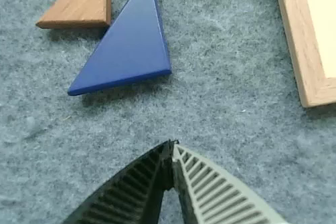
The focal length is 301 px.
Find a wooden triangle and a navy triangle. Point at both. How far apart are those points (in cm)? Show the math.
Wooden triangle: pixel (85, 2), depth ≈ 13.7 cm
Navy triangle: pixel (131, 45), depth ≈ 13.3 cm
Offset in the image plane ≈ 3.0 cm
Depth offset = 13.7 - 13.3 = 0.4 cm
Straight-line distance = sqrt(offset in the image plane^2 + depth offset^2) = sqrt(3.0^2 + 0.4^2) = 3.0 cm
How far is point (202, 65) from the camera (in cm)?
13.9
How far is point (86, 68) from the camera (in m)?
0.13
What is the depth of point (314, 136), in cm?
13.1
